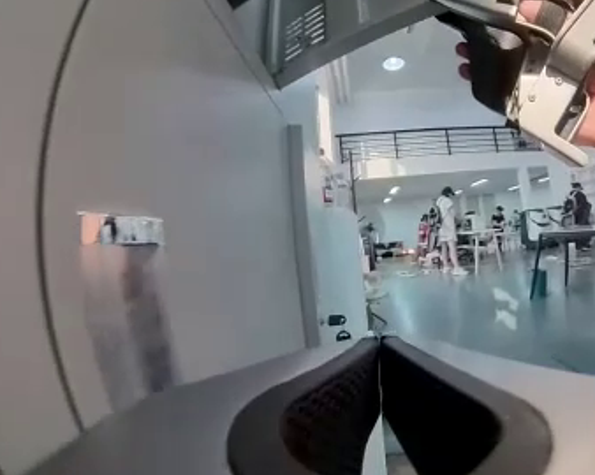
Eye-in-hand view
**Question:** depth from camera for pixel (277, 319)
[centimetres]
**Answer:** Approximately 26.2 cm

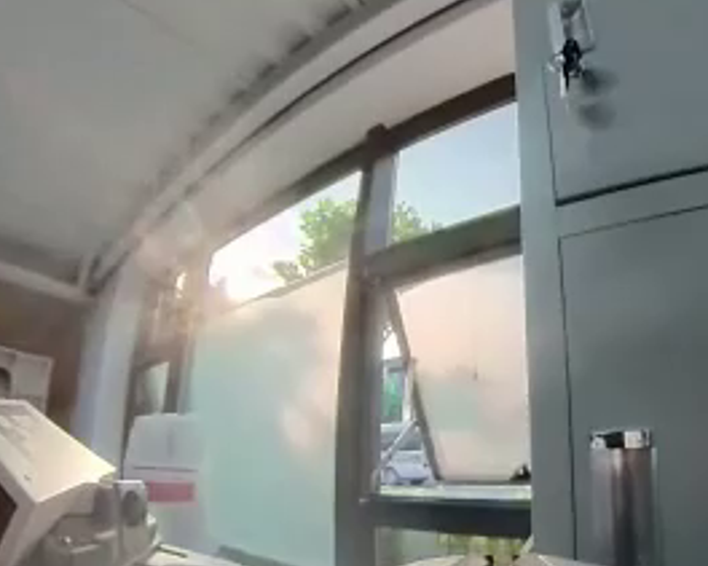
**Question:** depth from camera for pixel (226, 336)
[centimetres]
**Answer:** Approximately 234.3 cm

